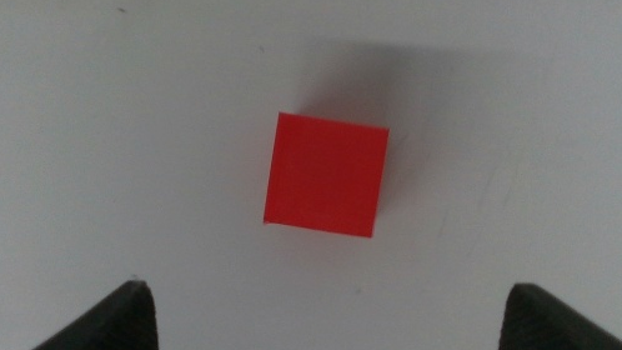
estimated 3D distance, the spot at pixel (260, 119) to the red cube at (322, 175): 65 millimetres.
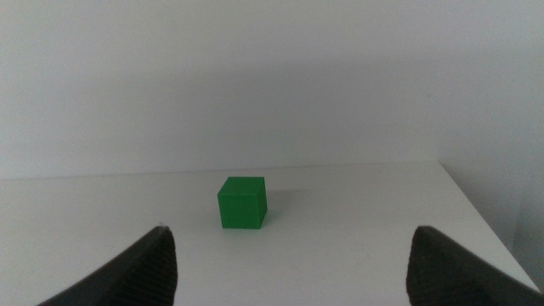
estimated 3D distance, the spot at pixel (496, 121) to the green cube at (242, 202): 427 millimetres.
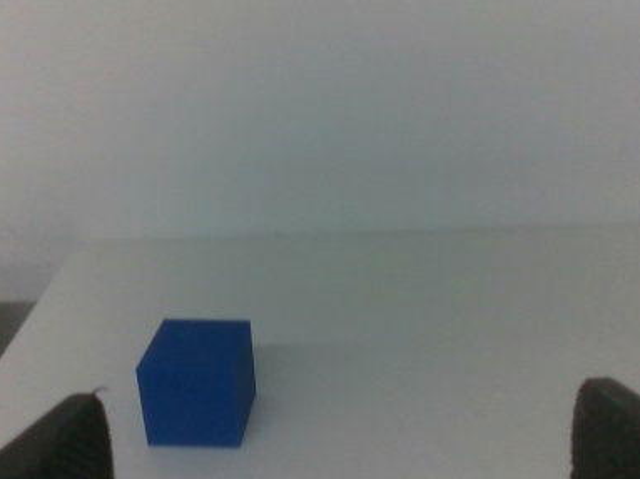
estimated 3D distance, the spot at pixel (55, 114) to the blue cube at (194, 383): 311 millimetres.
